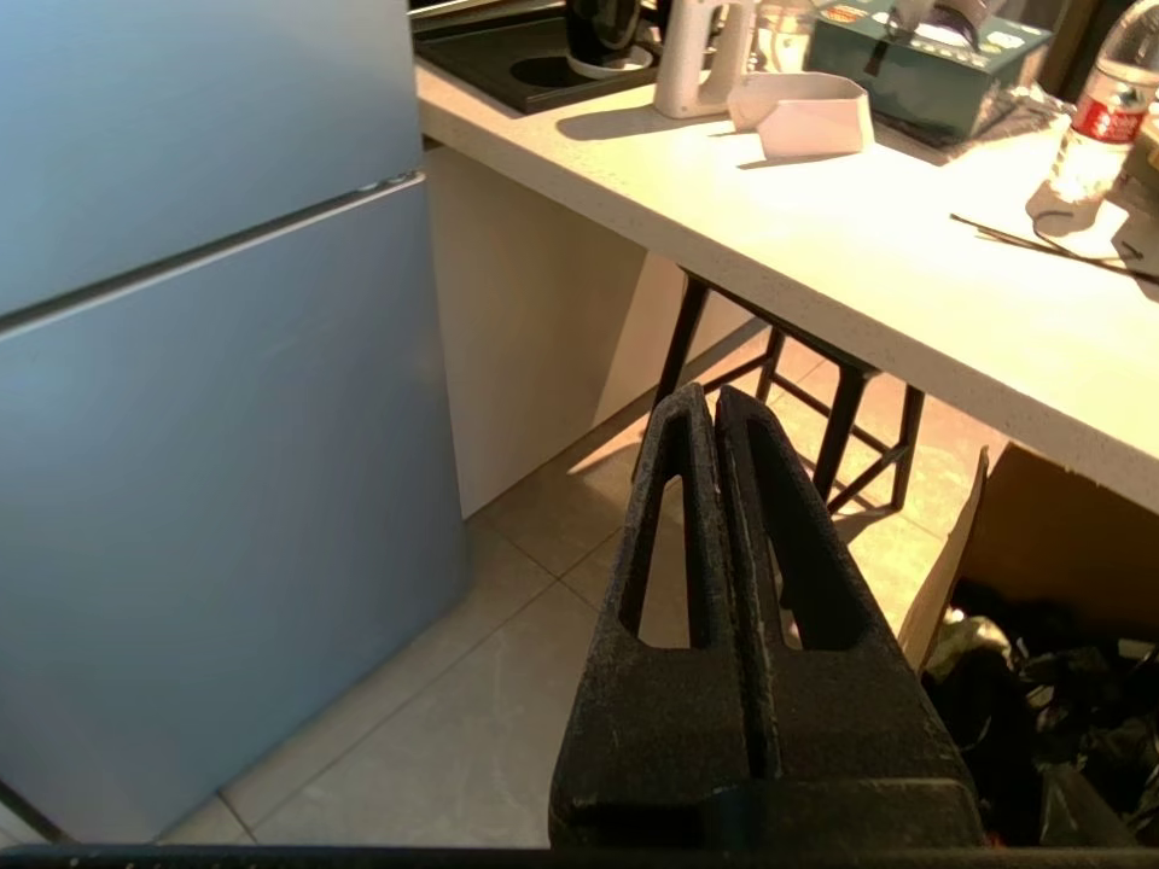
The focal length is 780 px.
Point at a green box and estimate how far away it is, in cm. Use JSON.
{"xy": [936, 80], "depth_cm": 81.0}
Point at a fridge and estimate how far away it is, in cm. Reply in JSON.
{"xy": [168, 547], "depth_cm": 80.3}
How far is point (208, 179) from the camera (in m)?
0.649
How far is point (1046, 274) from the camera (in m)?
0.660
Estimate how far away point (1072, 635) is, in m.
1.172
